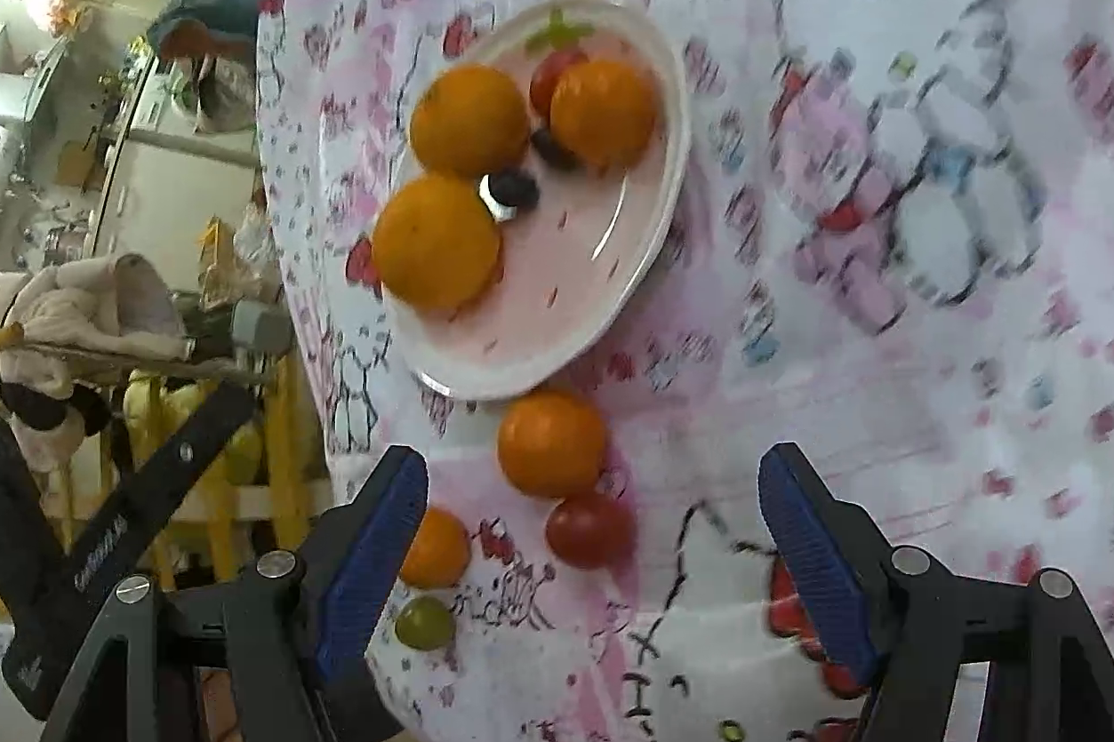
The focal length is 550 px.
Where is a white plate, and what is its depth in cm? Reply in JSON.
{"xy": [642, 253], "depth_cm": 18.2}
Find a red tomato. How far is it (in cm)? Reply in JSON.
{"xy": [589, 530], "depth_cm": 18.9}
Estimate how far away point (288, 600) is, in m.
0.064
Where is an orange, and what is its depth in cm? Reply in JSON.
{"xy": [553, 444], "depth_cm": 19.3}
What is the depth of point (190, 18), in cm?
36.9
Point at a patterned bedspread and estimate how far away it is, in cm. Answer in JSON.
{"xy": [1015, 271], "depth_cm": 12.2}
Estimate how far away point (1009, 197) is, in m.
0.121
